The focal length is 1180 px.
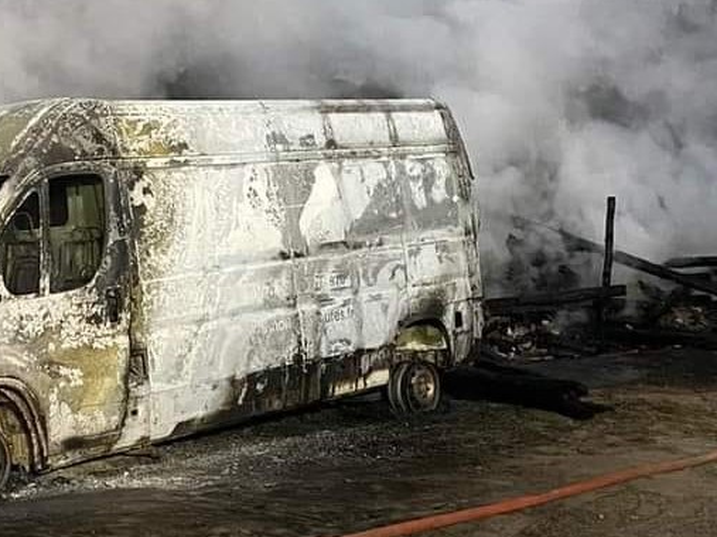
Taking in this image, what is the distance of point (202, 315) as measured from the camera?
7642 mm

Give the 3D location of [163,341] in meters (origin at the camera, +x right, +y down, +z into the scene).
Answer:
(-1.23, 0.46, 7.41)

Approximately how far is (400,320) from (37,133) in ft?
10.6

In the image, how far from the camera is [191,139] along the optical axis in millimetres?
7827

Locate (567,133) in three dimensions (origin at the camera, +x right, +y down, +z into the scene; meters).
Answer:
(2.68, -1.73, 15.20)

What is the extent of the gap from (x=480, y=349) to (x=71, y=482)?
4.99m

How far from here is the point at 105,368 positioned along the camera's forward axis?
711 cm

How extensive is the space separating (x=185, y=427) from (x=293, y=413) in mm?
1964

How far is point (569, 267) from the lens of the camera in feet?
46.8

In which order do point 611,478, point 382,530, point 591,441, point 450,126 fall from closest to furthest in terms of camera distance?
point 382,530, point 611,478, point 591,441, point 450,126

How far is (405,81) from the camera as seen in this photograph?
47.3 ft

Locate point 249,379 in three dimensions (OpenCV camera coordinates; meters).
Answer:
(-0.73, 0.74, 7.93)

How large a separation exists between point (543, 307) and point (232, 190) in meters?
5.69

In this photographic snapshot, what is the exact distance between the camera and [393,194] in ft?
29.8

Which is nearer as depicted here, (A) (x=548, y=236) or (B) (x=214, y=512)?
(B) (x=214, y=512)

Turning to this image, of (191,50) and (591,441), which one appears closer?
(591,441)

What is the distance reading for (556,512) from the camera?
6441 millimetres

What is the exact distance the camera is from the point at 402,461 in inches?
310

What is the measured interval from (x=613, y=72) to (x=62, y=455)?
1103 cm

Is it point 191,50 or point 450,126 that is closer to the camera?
point 450,126

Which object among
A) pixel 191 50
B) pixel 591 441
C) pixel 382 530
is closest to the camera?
pixel 382 530

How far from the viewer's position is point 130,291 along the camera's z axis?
23.8ft

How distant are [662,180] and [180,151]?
10.2 m
